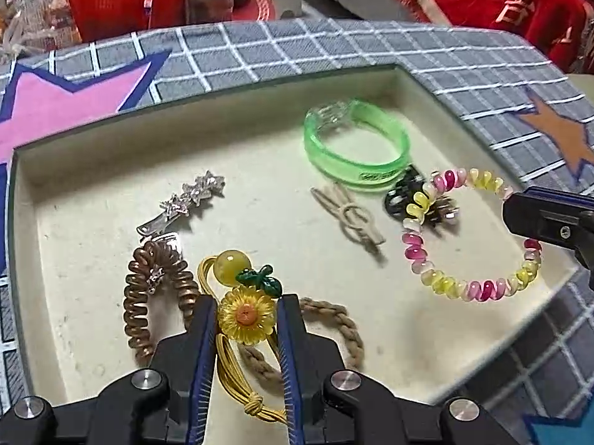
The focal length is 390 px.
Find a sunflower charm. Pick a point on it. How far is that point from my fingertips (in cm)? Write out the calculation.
Where the fingertips would meet: pixel (247, 308), depth ≈ 13.1 cm
Sunflower charm: pixel (245, 311), depth ≈ 12.0 cm
Ahead = object depth - fingertip depth = 12.0 - 13.1 = -1.1 cm
Right of the fingertips ≈ -0.1 cm
Down from the fingertips ≈ -0.2 cm
Straight-line distance = √(ahead² + right² + down²) = √((-1.1)² + (-0.1)² + (-0.2)²) = 1.1 cm
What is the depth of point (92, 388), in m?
0.154
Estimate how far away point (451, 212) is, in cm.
22.3
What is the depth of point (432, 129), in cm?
27.2
